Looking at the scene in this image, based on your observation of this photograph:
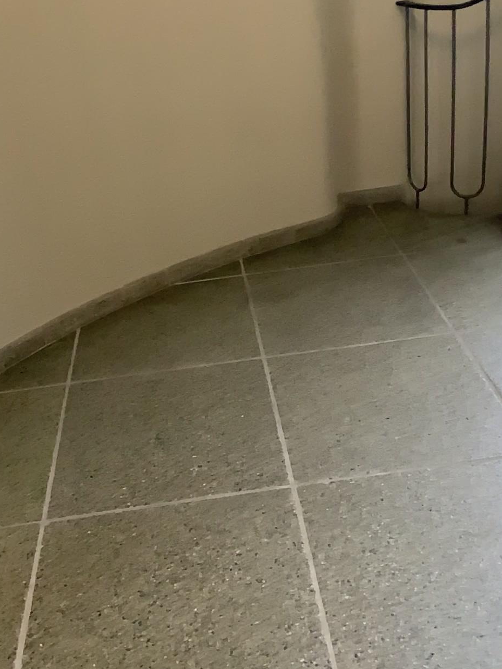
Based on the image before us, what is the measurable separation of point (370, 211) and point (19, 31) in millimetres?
1912

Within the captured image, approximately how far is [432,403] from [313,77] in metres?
1.73

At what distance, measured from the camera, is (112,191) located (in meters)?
3.34

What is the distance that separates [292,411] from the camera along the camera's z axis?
2.68 meters

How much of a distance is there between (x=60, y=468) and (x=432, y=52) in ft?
8.59

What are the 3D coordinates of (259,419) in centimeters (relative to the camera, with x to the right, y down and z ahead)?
(3, 26, 265)

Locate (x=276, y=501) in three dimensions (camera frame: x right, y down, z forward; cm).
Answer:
(7, 44, 231)

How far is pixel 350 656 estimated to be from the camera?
1.82 meters

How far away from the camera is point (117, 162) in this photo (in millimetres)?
3309

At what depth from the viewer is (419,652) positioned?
1808 millimetres

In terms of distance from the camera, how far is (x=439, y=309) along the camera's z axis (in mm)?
3190

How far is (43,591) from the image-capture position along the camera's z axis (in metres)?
2.08

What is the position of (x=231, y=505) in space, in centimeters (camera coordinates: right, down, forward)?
(-5, 46, 231)

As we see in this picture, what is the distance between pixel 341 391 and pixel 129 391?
0.70 meters

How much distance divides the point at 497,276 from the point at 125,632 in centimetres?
212

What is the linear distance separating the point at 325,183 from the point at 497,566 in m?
2.41

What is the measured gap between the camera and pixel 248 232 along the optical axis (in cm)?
381

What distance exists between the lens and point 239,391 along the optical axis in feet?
9.23
